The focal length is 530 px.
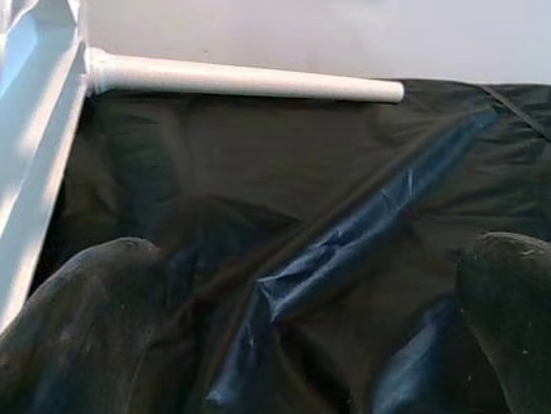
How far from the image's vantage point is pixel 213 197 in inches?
17.02

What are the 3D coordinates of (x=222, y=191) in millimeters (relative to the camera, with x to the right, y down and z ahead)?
(-43, -13, 443)

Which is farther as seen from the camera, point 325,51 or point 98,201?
point 325,51

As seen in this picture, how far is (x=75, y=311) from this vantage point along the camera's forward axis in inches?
2.67

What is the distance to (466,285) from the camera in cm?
9.9

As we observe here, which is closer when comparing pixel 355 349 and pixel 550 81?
pixel 355 349

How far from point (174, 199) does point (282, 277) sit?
0.128 metres

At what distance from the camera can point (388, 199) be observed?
45.0 cm

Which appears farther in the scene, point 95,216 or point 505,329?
point 95,216

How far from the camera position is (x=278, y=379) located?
0.272 m

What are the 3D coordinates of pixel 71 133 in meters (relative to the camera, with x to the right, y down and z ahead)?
(-0.171, -0.061, 0.452)

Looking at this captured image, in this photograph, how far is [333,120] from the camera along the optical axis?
61.2 cm

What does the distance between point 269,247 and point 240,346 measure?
0.328 feet

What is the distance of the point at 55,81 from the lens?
1.374 feet

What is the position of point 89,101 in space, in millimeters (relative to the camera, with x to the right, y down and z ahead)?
(-196, -111, 570)

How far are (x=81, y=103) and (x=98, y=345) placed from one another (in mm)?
489

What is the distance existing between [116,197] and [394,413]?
26.5 centimetres

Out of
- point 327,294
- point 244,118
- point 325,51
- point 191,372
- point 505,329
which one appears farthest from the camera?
point 325,51

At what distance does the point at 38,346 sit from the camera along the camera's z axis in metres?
0.061

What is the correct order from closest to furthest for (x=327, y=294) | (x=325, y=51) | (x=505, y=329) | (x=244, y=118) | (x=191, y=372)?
1. (x=505, y=329)
2. (x=191, y=372)
3. (x=327, y=294)
4. (x=244, y=118)
5. (x=325, y=51)

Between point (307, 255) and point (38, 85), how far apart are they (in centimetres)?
22.9

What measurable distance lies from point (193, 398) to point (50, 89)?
263 mm

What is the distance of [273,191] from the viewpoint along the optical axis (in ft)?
1.481
